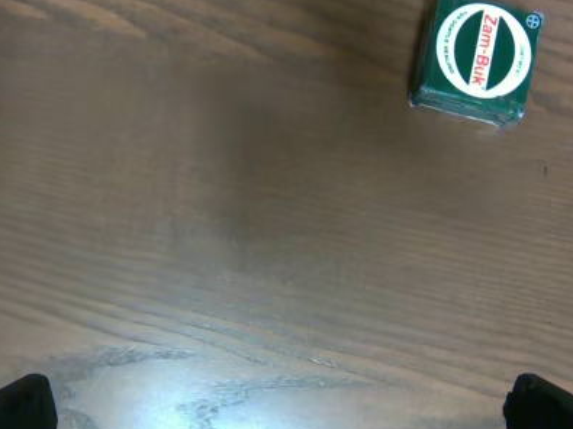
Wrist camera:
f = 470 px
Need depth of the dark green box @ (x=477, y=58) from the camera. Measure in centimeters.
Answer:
The dark green box @ (x=477, y=58) sits about 26.6 centimeters away.
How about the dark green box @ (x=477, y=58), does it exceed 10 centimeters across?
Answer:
no
